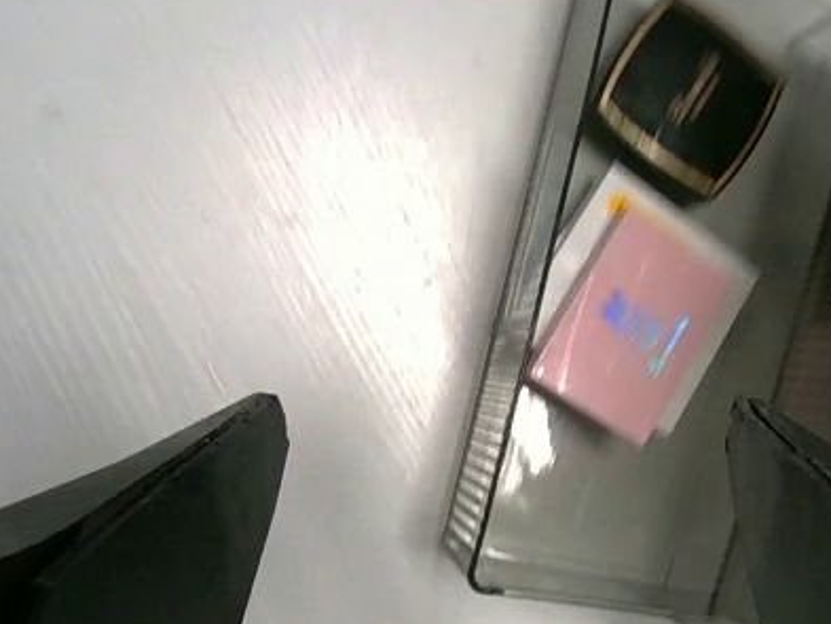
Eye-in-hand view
Set the gripper width for the black square compact: how wide is it, in cm? Answer in a sentence.
I'd say 6.4 cm.

I'd like the distance from the camera to the black square compact. Report lengths in cm. Tell me briefly.
About 32.4 cm.

